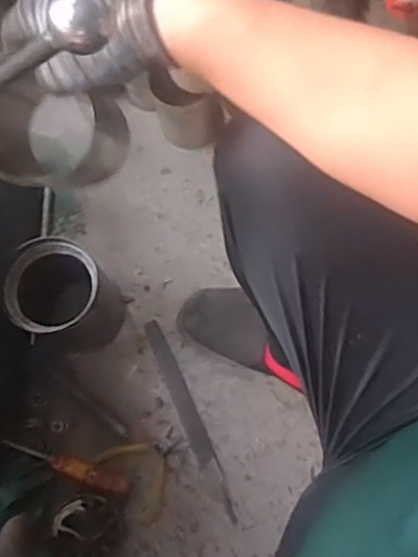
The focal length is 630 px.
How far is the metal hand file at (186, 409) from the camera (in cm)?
88.0
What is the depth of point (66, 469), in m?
0.83
